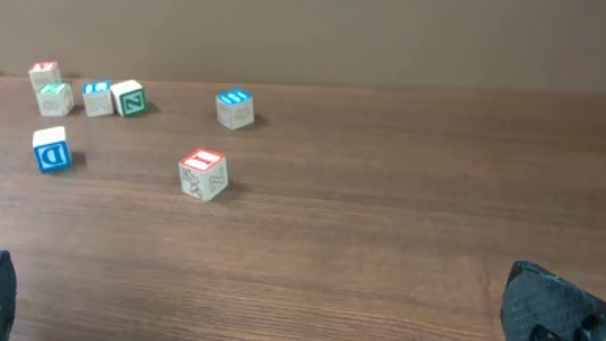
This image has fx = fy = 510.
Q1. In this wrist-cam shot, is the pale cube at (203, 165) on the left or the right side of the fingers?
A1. left

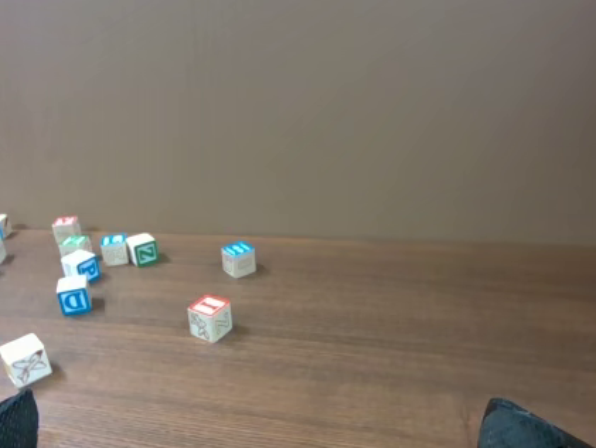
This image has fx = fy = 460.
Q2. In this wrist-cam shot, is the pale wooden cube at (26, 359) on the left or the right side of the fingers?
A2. left

